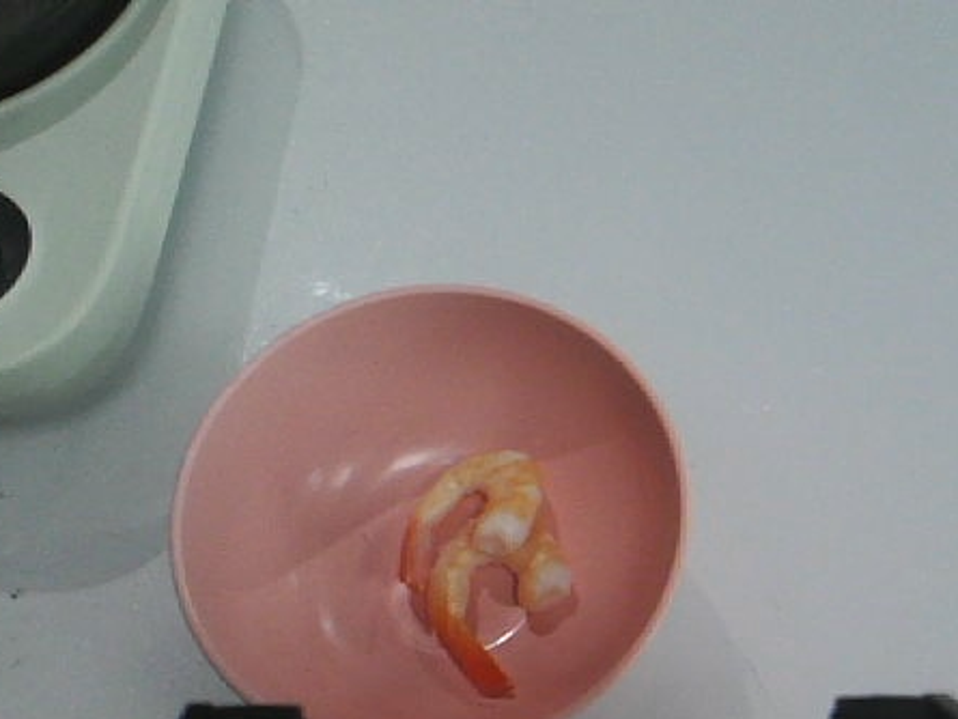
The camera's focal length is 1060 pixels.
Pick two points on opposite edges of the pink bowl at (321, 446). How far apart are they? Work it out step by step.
Real span ≈ 13.3 cm
Edge pixels: (173, 523), (683, 523)
Apparent span = 683 − 173 = 510 px
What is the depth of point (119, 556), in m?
0.339
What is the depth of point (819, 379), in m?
0.365
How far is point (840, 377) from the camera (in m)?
0.366
